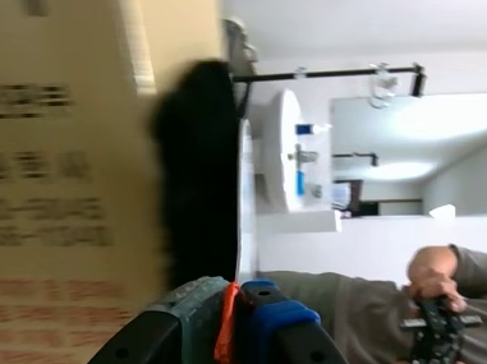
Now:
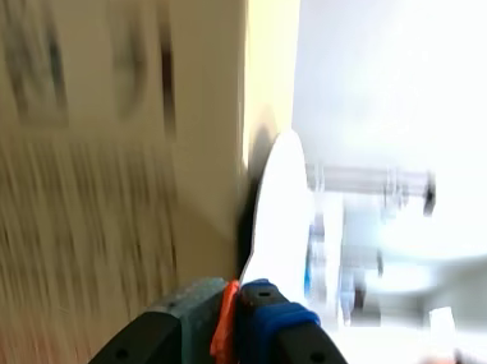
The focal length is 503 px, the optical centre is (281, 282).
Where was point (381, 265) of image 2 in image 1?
[374, 154]
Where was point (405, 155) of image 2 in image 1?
[390, 31]
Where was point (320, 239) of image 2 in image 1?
[308, 135]
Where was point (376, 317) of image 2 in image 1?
[374, 209]
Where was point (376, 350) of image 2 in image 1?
[376, 243]
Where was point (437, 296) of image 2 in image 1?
[436, 180]
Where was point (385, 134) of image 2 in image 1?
[366, 10]
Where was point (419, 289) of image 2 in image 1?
[417, 176]
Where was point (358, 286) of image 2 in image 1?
[353, 180]
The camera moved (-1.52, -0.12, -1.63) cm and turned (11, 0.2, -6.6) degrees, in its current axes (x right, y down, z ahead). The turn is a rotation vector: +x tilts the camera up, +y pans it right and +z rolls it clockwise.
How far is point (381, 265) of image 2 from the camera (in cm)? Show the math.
In image 1: (374, 154)
Lens distortion: small
Corrected for the turn = (374, 154) rotated by (-11, -0.2, 6.6) degrees = (378, 264)
Parallax in x = 378 - 381 = -3 px, too small to triangulate
Estimated depth: about 256.5 cm
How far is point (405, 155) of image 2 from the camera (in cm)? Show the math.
In image 1: (390, 31)
Lens distortion: small
Corrected for the turn = (390, 31) rotated by (-11, -0.2, 6.6) degrees = (402, 155)
Parallax in x = 402 - 405 = -3 px, too small to triangulate
Estimated depth: about 237.7 cm
